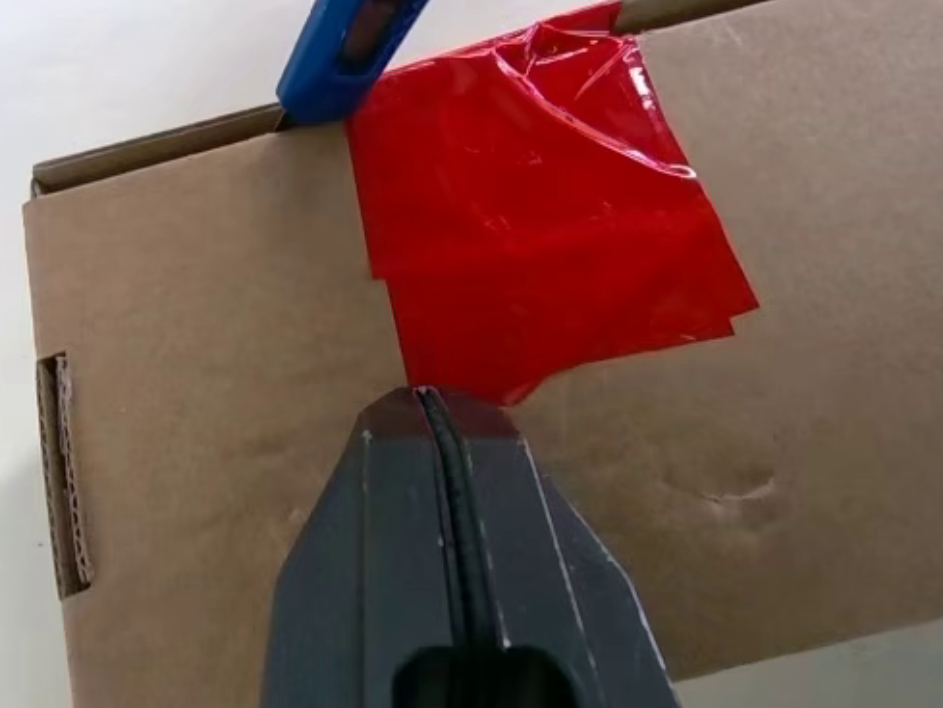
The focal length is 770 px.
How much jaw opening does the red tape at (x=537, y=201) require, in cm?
Close to 4.9 centimetres.
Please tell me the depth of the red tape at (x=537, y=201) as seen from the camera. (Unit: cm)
11.0 centimetres, roughly.
